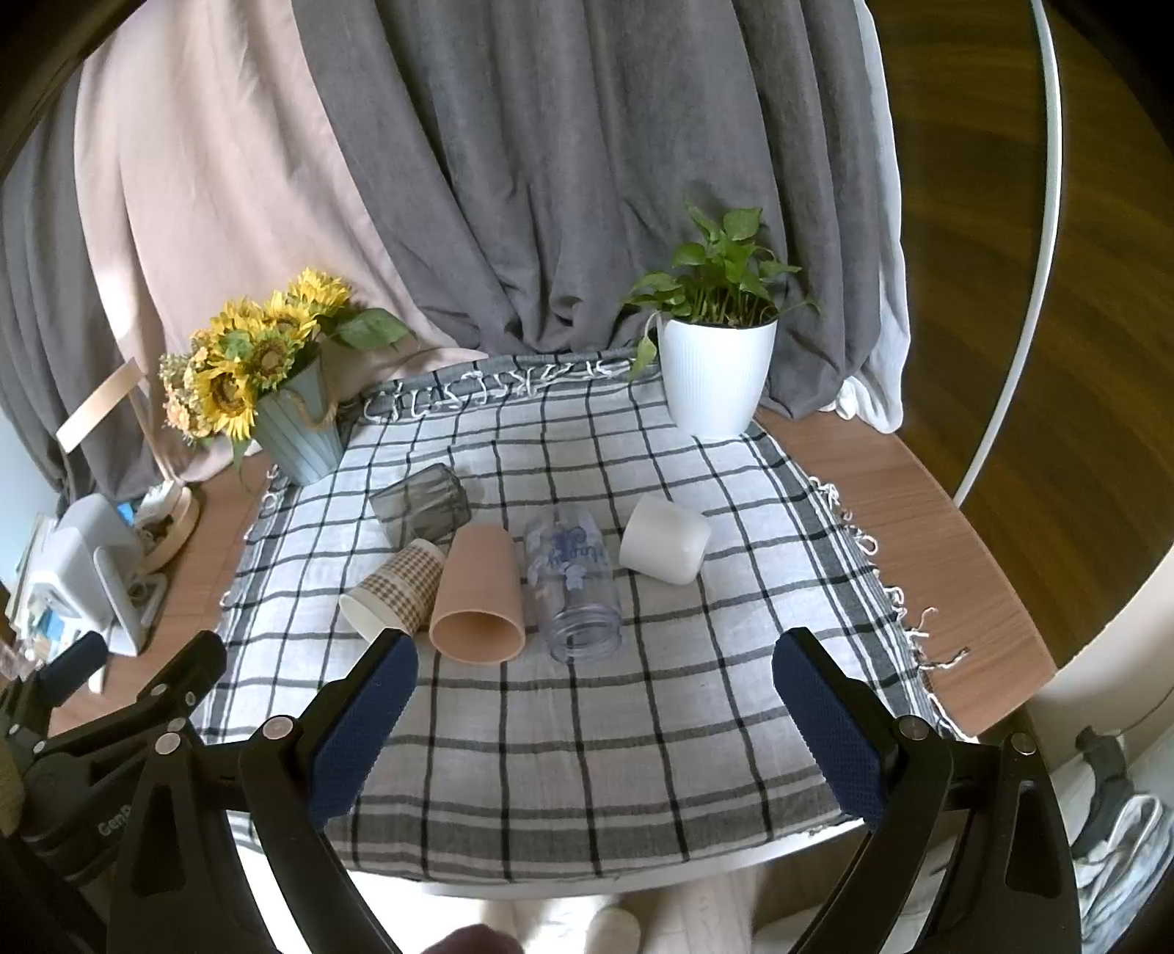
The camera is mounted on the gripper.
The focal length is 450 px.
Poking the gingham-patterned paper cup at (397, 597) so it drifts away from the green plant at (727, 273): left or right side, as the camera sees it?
right
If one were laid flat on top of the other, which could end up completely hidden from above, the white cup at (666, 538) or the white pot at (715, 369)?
the white cup
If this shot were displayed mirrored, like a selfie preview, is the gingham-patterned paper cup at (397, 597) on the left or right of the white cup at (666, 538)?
right
